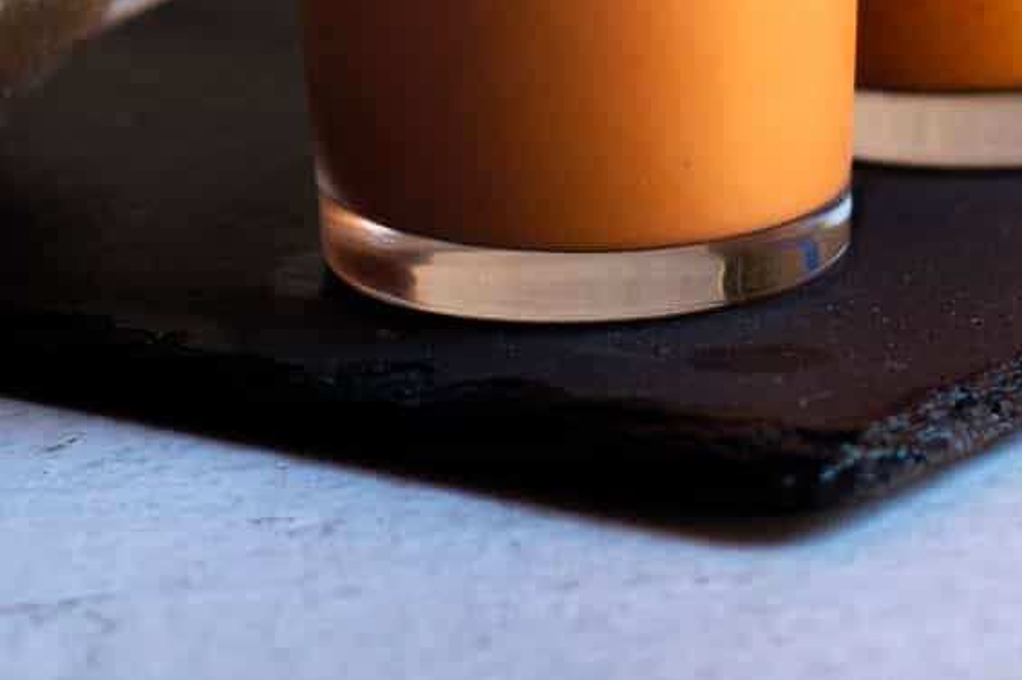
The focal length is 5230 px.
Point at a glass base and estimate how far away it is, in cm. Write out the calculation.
Position in the image: (577, 272)
Edge pixels: (330, 268), (843, 254)
Apparent span = √((843 - 330)² + (268 - 254)²) = 513 px
Physical span ≈ 5.6 cm
Depth = focal length × physical span / apparent span = 5230 × 5.6 / 513 = 57.1 cm
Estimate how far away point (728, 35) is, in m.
0.572
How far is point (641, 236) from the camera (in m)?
0.572
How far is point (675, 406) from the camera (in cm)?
54.3
